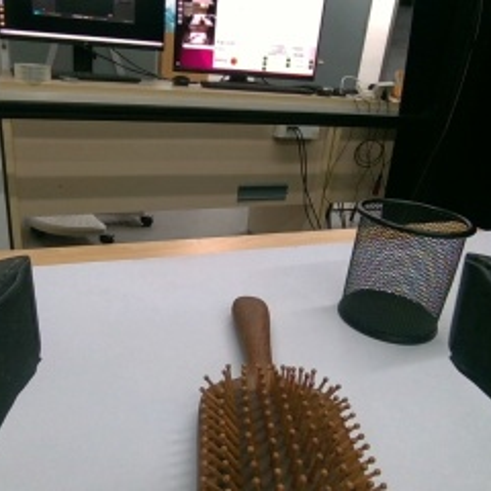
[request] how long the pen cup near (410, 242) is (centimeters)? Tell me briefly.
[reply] The span of the pen cup near (410, 242) along its longest direction is 12.5 cm.
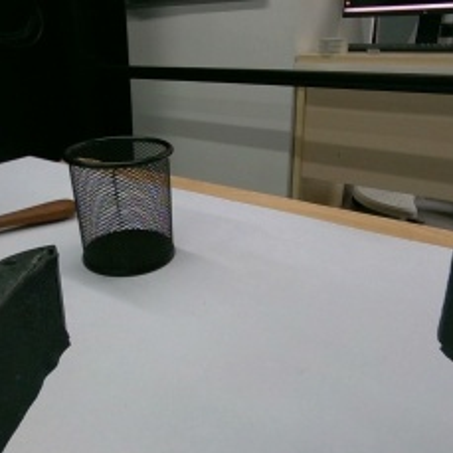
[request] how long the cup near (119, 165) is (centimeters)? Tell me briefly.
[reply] The span of the cup near (119, 165) along its longest direction is 12.4 cm.
